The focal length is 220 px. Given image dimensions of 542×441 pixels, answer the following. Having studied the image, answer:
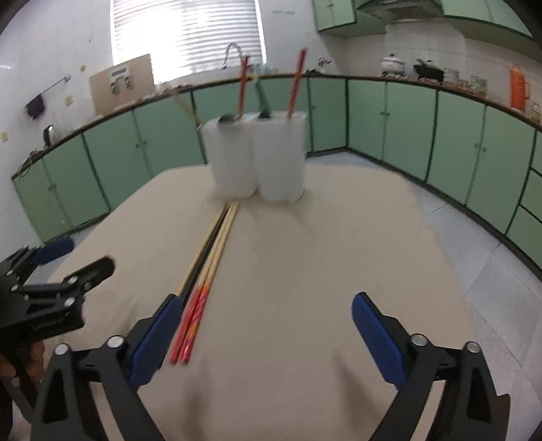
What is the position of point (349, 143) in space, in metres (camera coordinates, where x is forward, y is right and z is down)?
(2.012, 0.784, -0.772)

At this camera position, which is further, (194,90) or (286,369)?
(194,90)

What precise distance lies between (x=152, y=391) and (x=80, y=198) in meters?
1.863

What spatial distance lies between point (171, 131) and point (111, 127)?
0.470m

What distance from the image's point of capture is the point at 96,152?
1.187m

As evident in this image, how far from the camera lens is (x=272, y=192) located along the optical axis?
1.047ft

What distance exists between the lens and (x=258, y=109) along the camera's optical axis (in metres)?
1.531

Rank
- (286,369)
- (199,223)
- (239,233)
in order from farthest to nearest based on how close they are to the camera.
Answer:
1. (199,223)
2. (239,233)
3. (286,369)

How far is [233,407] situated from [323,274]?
14.3 centimetres

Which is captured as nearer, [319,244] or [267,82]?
[319,244]

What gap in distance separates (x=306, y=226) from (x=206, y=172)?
0.961 ft

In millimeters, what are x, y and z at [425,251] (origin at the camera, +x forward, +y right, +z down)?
(207, 178, 33)

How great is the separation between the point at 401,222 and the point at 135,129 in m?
1.640

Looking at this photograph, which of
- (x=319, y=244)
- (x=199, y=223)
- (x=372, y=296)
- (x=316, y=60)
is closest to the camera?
(x=372, y=296)

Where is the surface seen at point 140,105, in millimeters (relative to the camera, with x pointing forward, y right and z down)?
(1184, -895, -817)

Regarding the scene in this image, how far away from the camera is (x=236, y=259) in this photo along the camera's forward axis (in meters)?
0.232

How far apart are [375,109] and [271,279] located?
1.874 metres

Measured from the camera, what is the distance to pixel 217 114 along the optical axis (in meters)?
1.450

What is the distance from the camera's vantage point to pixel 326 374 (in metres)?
0.123

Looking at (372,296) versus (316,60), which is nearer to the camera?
(372,296)

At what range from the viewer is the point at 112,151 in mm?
1244

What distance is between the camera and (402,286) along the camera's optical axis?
0.574 ft

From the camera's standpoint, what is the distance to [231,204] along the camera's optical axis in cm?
33.2
